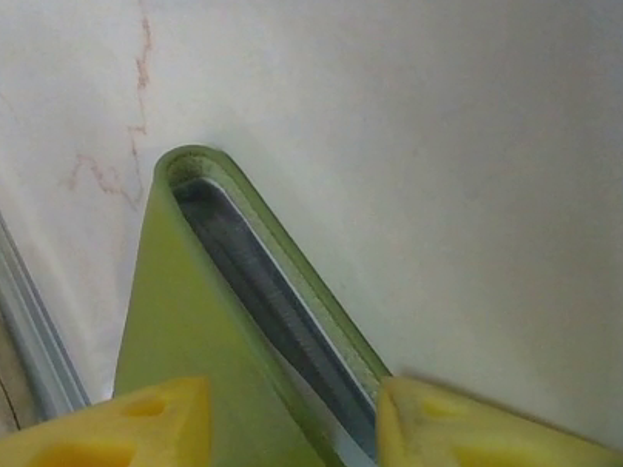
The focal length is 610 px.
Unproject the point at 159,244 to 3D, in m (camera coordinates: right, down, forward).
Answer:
(-0.030, 0.002, 0.120)

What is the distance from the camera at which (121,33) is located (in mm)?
153

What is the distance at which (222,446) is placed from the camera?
0.398 ft

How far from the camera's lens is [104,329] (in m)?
0.239

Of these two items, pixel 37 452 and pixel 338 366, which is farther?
pixel 338 366

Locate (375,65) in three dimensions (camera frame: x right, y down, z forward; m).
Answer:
(0.009, -0.024, 0.085)

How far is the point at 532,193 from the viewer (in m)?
0.072

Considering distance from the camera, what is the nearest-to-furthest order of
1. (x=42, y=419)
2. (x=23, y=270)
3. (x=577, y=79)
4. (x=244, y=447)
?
(x=577, y=79) < (x=244, y=447) < (x=23, y=270) < (x=42, y=419)

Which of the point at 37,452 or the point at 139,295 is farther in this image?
the point at 139,295

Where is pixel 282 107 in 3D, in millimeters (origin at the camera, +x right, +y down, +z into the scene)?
(-5, -22, 106)

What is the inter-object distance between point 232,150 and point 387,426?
0.065m

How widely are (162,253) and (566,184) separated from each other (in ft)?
0.255

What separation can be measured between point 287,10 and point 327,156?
25 mm

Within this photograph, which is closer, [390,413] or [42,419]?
[390,413]

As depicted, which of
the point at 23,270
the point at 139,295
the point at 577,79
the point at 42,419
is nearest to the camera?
the point at 577,79

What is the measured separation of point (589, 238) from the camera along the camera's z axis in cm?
6.8

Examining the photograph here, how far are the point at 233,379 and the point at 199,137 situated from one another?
2.13 inches

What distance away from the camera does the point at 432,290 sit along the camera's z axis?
0.293ft

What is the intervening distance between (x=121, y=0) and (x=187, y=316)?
0.275 ft

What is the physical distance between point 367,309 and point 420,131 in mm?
33

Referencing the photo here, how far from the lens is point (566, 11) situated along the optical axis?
62mm

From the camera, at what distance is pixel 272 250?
113mm

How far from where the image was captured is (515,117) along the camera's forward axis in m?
0.070
